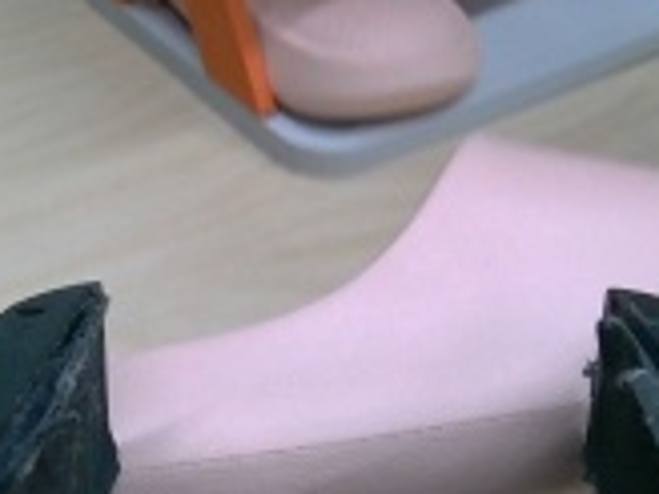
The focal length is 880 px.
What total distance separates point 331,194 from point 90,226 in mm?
83

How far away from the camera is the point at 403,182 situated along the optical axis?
31.6 centimetres

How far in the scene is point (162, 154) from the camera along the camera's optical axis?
31.8 cm

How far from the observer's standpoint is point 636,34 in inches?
15.63

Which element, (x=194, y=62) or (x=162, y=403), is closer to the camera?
(x=162, y=403)

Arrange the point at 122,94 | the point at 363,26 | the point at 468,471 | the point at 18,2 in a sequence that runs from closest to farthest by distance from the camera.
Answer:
the point at 468,471
the point at 363,26
the point at 122,94
the point at 18,2

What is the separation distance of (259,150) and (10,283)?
106 millimetres

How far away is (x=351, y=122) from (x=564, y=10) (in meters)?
0.148

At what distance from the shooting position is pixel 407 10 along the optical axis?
1.075ft

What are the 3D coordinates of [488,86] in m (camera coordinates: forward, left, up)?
(0.352, -0.062, 0.063)

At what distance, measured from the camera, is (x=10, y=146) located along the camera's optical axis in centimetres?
31.5

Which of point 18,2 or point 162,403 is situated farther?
point 18,2

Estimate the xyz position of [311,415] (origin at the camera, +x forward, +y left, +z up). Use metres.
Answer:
(0.118, 0.003, -0.023)

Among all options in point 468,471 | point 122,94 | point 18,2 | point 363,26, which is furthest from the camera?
point 18,2

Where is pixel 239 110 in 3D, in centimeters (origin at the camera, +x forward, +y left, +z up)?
(32.6, 3.4, 5.0)

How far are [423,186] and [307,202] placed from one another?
4.4 centimetres

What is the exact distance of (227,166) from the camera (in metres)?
0.315

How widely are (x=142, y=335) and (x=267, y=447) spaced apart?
143 millimetres

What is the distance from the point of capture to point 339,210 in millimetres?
301

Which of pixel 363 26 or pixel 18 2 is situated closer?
pixel 363 26

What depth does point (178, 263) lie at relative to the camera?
274 millimetres

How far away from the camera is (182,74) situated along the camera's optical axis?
0.354m
